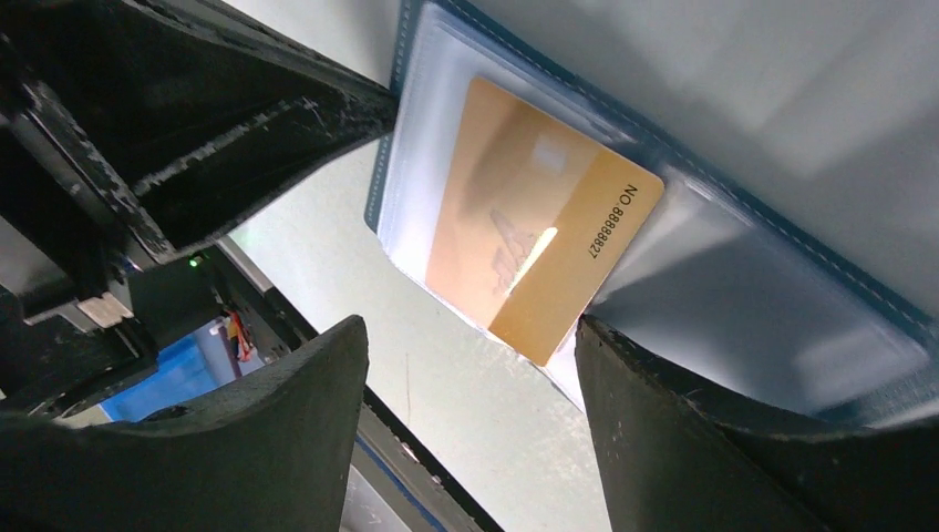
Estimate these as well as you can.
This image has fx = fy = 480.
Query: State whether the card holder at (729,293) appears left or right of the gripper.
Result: right
